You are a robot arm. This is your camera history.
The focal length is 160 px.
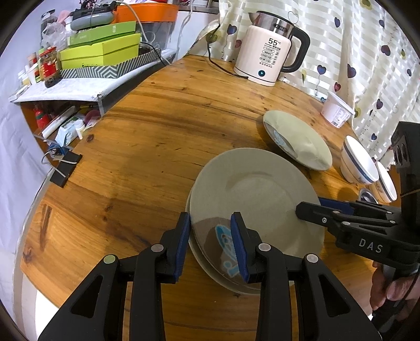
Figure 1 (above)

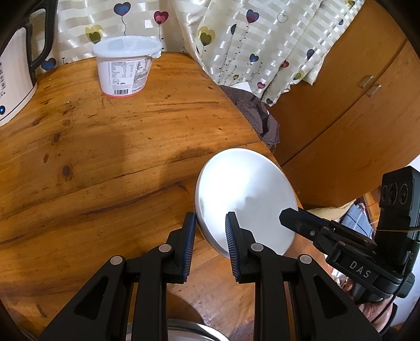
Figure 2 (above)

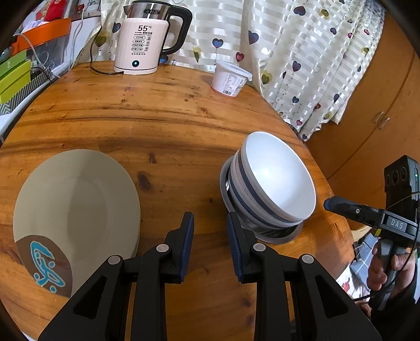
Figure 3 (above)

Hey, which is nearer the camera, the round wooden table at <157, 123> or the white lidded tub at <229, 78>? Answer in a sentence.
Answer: The round wooden table at <157, 123> and the white lidded tub at <229, 78> differ in depth, and the closer of them is the round wooden table.
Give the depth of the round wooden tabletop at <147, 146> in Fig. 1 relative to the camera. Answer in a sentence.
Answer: The round wooden tabletop at <147, 146> in Fig. 1 has a depth from the camera of 18.7 cm.
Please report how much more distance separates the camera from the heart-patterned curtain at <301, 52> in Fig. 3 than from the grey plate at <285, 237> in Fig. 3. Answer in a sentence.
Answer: The depth of the heart-patterned curtain at <301, 52> in Fig. 3 exceeds that of the grey plate at <285, 237> in Fig. 3 by 41.0 cm.
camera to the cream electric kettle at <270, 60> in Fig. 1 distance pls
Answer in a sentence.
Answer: The camera sees the cream electric kettle at <270, 60> in Fig. 1 at a depth of 34.9 cm.
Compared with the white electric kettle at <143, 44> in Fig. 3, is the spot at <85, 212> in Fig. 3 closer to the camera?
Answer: yes
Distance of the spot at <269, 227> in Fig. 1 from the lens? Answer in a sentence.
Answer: Seen from the camera, the spot at <269, 227> in Fig. 1 lies at a depth of 13.5 cm.
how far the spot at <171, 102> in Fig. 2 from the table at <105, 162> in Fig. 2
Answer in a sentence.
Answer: The segment joining the spot at <171, 102> in Fig. 2 and the table at <105, 162> in Fig. 2 has a length of 15.6 cm.
